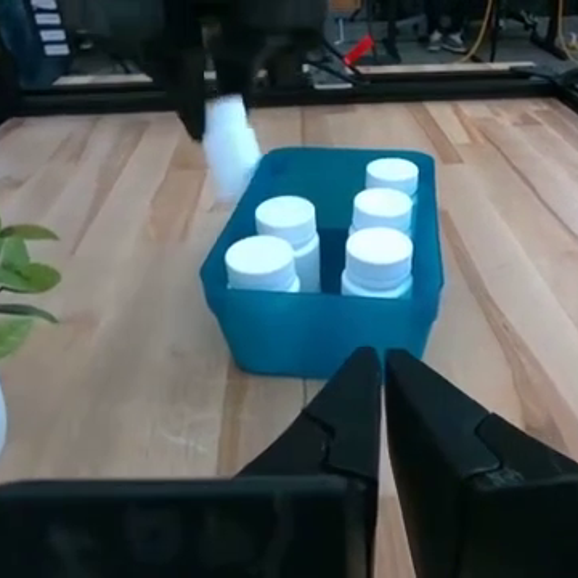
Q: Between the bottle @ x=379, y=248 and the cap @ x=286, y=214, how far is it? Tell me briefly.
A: 67 millimetres or so.
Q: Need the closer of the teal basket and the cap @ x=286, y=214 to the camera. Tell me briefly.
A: The closer one is the teal basket.
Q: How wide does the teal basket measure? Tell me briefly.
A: Looks like 129 millimetres.
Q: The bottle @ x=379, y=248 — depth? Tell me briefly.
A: It's 277 millimetres away.
